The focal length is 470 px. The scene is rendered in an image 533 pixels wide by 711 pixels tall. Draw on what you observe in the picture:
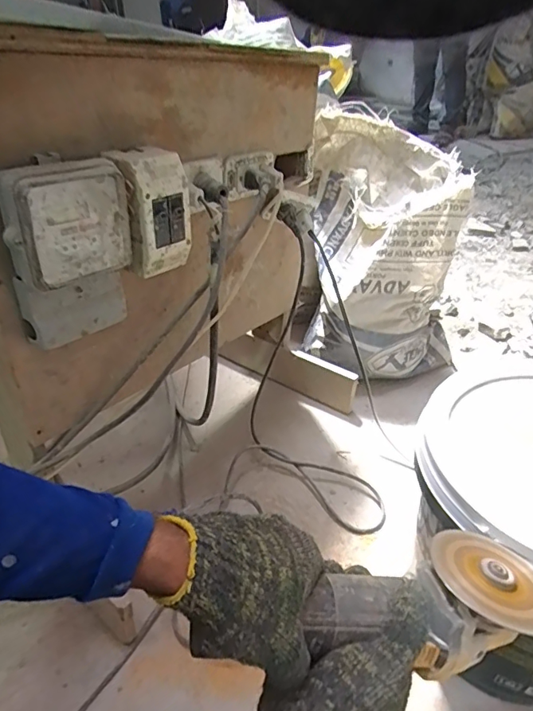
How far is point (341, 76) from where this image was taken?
1109mm

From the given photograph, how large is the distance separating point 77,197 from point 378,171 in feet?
2.616

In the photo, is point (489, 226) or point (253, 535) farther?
point (489, 226)

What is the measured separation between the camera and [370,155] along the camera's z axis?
1.062m

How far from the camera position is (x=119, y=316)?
0.603 m

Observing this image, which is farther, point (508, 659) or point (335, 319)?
point (335, 319)

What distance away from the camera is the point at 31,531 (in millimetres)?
260

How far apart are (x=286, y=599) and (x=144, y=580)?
0.091 meters

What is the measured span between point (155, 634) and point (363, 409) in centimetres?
59.1

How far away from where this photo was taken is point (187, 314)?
27.62 inches

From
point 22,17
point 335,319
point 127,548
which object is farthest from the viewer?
point 335,319

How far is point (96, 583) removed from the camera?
268mm

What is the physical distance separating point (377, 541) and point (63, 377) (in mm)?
548

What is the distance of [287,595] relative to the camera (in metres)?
0.302

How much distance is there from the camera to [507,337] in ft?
4.275

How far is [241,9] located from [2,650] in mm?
1654

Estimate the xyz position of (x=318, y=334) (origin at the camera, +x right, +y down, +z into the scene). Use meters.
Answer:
(0.120, -0.050, 1.097)

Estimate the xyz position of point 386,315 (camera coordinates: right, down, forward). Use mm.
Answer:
(256, -85, 1006)

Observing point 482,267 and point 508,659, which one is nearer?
point 508,659

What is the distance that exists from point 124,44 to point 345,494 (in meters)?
0.742

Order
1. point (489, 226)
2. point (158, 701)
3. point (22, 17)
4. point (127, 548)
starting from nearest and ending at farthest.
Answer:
point (127, 548) < point (22, 17) < point (158, 701) < point (489, 226)

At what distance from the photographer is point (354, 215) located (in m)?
1.030

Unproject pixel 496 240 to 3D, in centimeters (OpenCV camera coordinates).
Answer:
(90.7, -45.5, 186.3)
